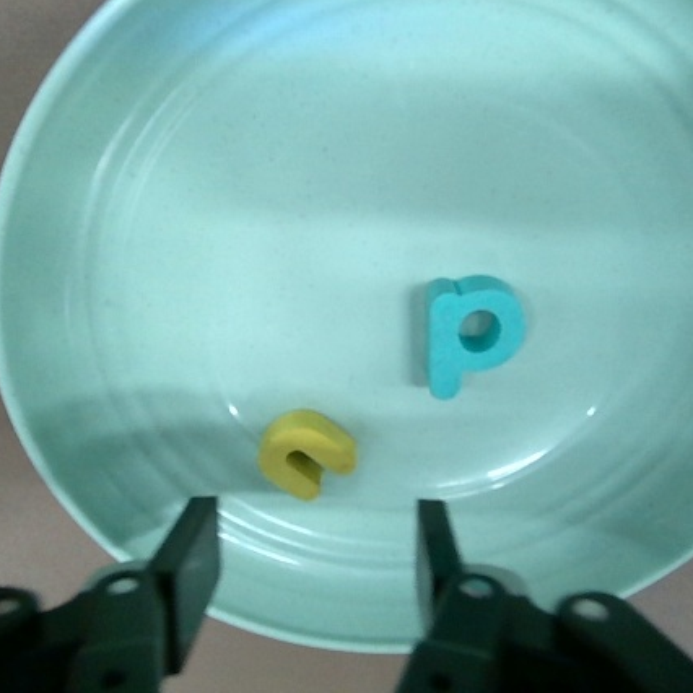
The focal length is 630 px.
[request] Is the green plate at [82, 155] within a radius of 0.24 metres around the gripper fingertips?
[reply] yep
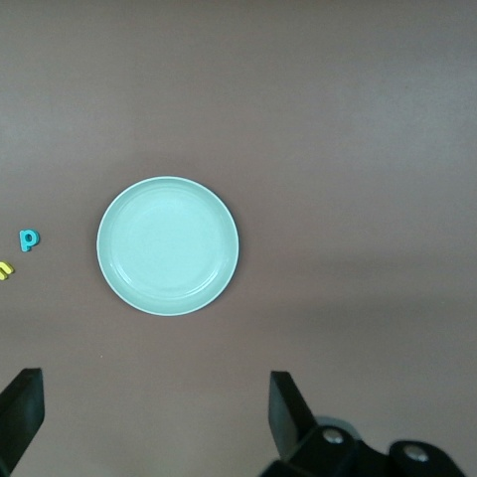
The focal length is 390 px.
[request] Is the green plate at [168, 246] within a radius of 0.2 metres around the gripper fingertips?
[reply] nope
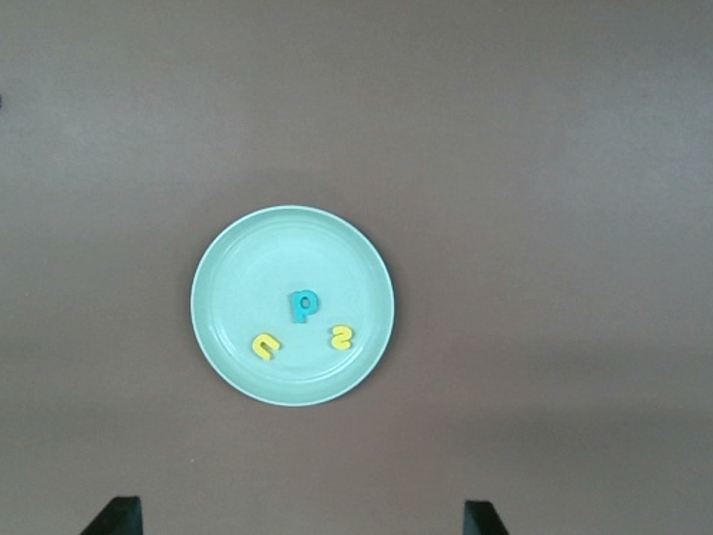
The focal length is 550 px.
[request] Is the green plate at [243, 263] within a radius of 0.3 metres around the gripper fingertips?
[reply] nope
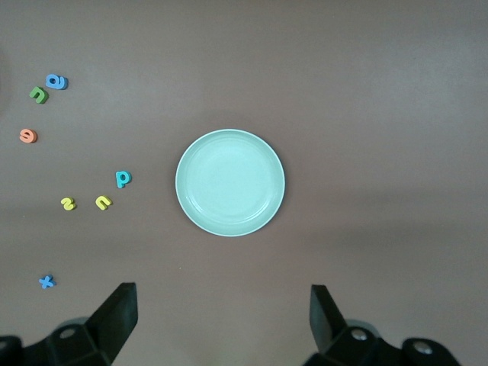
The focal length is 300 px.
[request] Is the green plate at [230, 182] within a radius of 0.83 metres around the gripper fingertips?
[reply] yep
